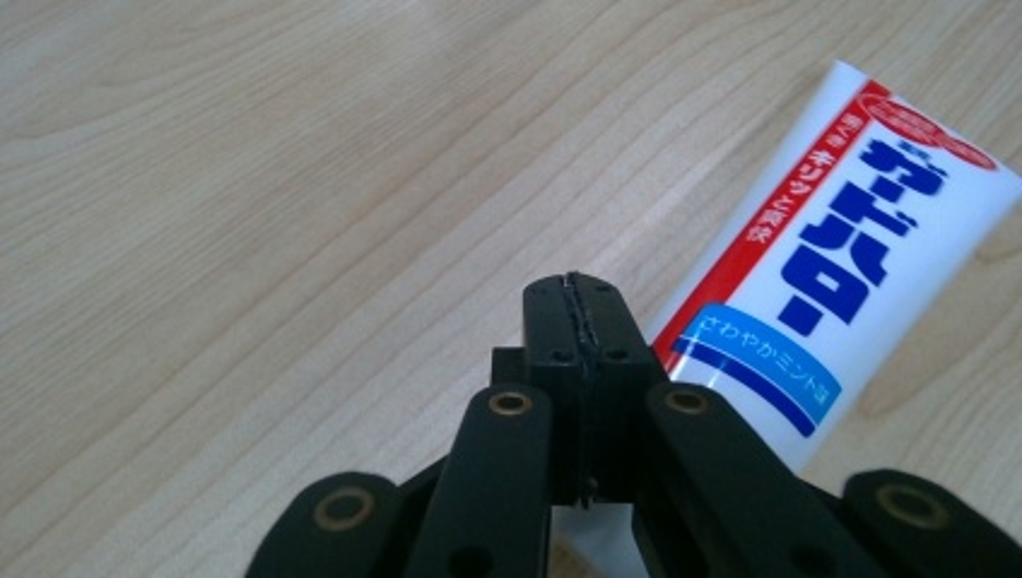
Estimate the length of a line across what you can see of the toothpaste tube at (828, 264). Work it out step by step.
Physical span ≈ 4.7 cm
Edges: (745, 202), (909, 324)
Span in pixels = √((909 - 745)² + (324 - 202)²) = 204 px
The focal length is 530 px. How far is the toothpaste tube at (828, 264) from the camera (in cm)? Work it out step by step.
Distance = focal length × physical span / span in pixels = 530 × 4.7 / 204 = 12.2 cm
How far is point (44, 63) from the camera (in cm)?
17.7
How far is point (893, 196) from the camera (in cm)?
12.5
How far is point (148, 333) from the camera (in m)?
0.143
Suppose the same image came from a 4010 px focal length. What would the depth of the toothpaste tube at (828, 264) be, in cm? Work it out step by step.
Distance = focal length × physical span / span in pixels = 4010 × 4.7 / 204 = 92.4 cm
